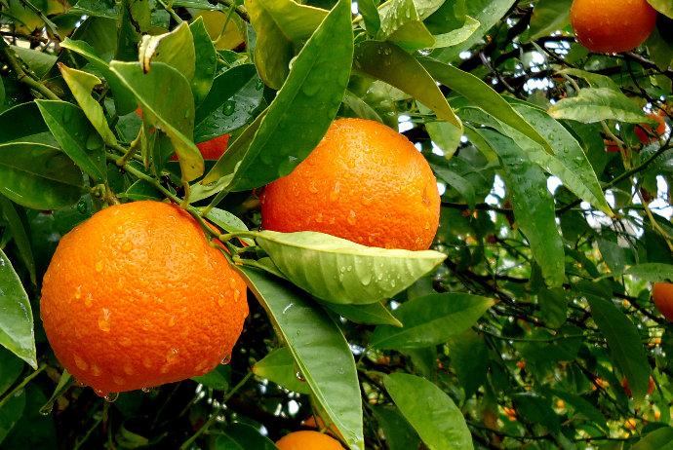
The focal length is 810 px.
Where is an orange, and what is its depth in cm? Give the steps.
Location: (139, 298)
Opposite edges: (42, 300), (245, 298)
Size in pixels = sqrt((245 - 42)**2 + (300 - 298)**2) = 203 px
Actual size ~ 7.9 cm
Distance = focal length * actual size / size in pixels = 810 * 7.9 / 203 = 31.5 cm
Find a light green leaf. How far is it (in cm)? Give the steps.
Location: (344, 265)
Opposite edges: (257, 242), (430, 271)
Size in pixels = sqrt((430 - 257)**2 + (271 - 242)**2) = 175 px
Actual size ~ 6.4 cm
Distance = focal length * actual size / size in pixels = 810 * 6.4 / 175 = 29.6 cm
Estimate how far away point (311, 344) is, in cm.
30.3
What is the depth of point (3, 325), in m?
0.293
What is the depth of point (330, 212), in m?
0.342
